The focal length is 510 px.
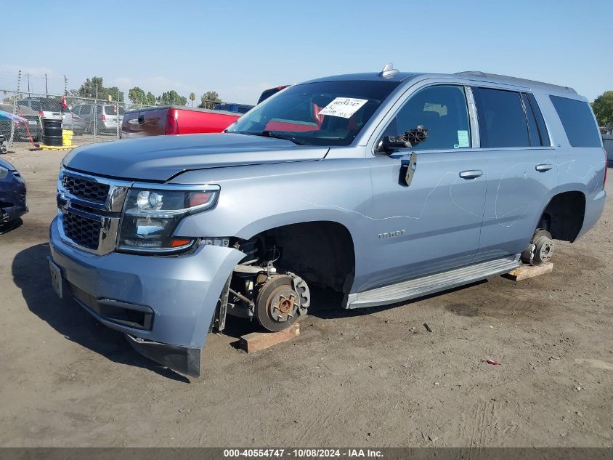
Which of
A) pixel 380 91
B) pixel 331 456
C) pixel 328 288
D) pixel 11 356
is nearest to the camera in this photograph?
pixel 331 456

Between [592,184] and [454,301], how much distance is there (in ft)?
6.96

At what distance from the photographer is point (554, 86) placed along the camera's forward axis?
5486 mm

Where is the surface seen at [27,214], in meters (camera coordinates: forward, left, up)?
(7.22, 3.91, 0.21)

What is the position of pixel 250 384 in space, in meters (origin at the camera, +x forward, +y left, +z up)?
(3.15, 0.34, -0.94)

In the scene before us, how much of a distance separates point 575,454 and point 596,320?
2283 mm

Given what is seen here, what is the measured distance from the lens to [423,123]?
4.04 meters

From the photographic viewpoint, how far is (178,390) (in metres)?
3.04

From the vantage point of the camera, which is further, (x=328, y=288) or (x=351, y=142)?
(x=328, y=288)

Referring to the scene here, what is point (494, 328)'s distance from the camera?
426 centimetres

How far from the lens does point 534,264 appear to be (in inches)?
229

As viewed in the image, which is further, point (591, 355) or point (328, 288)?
point (328, 288)

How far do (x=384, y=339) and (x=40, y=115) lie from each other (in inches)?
797

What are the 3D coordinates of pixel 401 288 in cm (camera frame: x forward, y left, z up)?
(402, -74, -46)

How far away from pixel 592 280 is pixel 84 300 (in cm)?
534

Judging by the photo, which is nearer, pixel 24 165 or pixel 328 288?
pixel 328 288

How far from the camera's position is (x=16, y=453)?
242cm

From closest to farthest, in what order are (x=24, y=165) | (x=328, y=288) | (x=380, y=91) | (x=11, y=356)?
(x=11, y=356)
(x=380, y=91)
(x=328, y=288)
(x=24, y=165)

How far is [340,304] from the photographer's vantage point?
4656mm

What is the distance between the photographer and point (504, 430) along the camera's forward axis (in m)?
2.82

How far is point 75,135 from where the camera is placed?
23.9 meters

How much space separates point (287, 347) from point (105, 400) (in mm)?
1267

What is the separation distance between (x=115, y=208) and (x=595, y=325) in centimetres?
401
